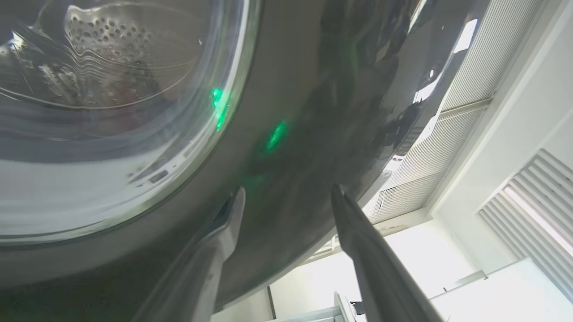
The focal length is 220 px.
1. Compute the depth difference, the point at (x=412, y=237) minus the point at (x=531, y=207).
Around 0.79 metres.
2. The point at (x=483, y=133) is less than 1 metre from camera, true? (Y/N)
N.
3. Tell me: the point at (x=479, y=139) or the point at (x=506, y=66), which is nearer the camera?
The point at (x=506, y=66).
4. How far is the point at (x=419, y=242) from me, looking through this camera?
Around 2.46 metres.
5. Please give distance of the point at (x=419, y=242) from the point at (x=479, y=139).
Around 1.24 metres.
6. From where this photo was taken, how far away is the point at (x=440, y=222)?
Around 2.61 metres.
